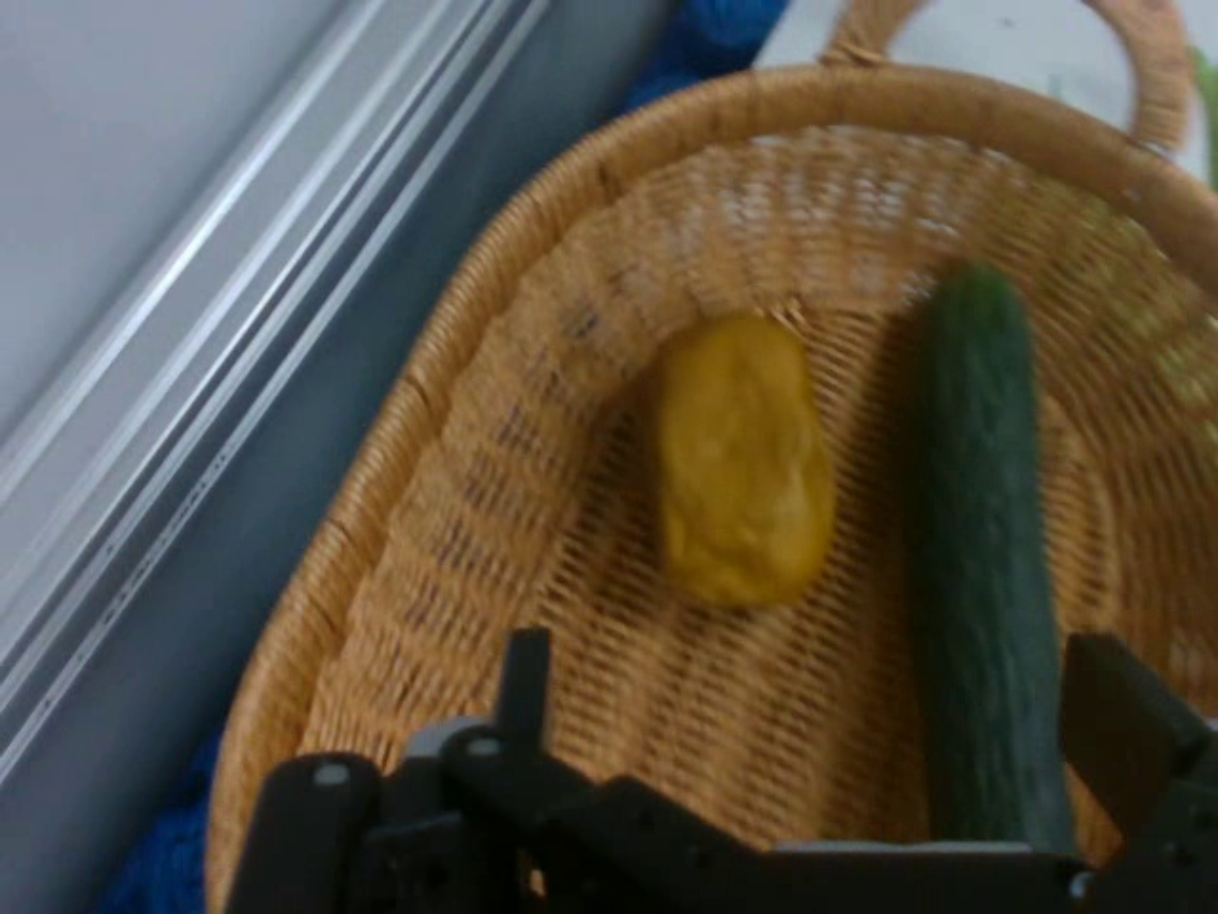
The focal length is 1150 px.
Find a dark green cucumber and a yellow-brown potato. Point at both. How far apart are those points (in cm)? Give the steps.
Dark green cucumber: at (986, 551), depth ≈ 33.1 cm
Yellow-brown potato: at (743, 486), depth ≈ 32.9 cm
Offset across the image ≈ 7.2 cm
Depth offset = 33.1 - 32.9 = 0.2 cm
Distance = √(offset across the image² + depth offset²) = √(7.2² + 0.2²) = 7.2 cm
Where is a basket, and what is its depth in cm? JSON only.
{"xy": [571, 218], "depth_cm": 35.9}
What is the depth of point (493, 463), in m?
0.364
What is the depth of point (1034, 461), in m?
0.350
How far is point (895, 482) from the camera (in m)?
0.380
